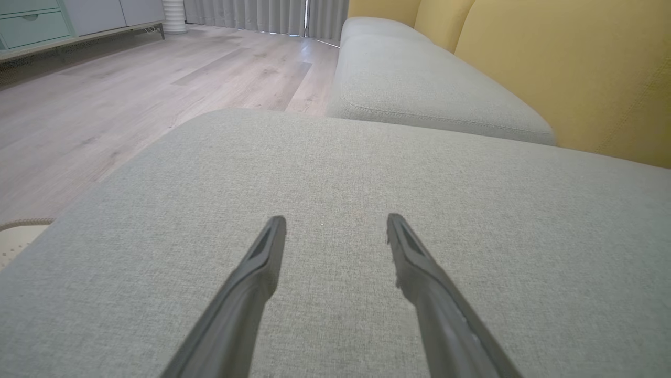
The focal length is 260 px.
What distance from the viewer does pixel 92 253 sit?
18.7 cm

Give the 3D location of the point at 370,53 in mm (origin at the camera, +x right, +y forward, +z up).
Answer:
(127, 909, 524)

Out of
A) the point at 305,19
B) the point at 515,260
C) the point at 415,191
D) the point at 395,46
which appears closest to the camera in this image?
the point at 515,260

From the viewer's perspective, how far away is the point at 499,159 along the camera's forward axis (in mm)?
331

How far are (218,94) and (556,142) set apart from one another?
152.9 cm

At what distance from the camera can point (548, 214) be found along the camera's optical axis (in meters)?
0.248

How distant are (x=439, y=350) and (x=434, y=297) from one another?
0.043 ft

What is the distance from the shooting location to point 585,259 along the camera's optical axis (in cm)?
20.9

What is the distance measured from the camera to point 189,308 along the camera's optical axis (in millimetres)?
161

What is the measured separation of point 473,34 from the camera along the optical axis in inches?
46.87

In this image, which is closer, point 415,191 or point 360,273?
point 360,273

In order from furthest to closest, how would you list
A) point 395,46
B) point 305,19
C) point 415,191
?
point 305,19 → point 395,46 → point 415,191

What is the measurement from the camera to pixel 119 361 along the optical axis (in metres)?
0.137

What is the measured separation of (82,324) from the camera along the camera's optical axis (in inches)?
5.89

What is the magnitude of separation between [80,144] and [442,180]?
127.3 cm

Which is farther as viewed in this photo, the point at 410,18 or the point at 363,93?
the point at 410,18

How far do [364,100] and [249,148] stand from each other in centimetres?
36.7

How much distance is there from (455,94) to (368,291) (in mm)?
612

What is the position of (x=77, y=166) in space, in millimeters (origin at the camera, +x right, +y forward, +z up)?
(-871, 827, 113)

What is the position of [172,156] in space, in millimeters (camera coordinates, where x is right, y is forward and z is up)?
(-188, 292, 50)

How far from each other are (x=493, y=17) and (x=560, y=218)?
3.891 ft

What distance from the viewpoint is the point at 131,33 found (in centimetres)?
242.6

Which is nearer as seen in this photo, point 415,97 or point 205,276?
point 205,276
